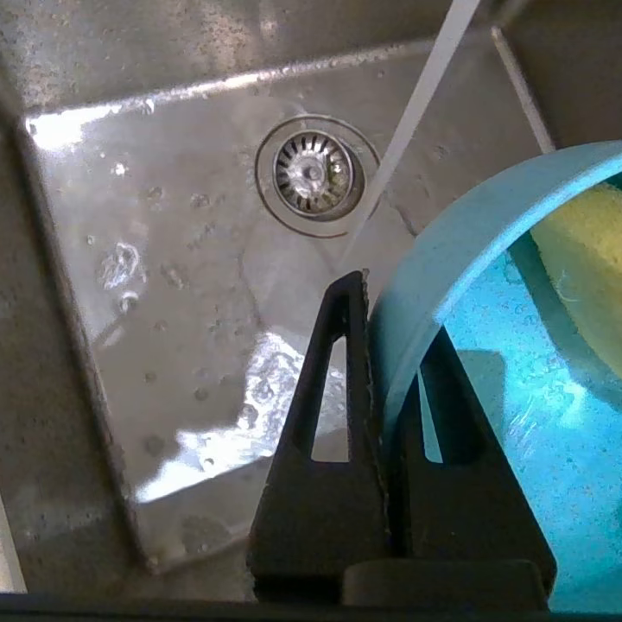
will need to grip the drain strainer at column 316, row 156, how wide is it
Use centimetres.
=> Roughly 9.8 cm.
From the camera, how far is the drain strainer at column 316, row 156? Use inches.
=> Roughly 19.9 in.
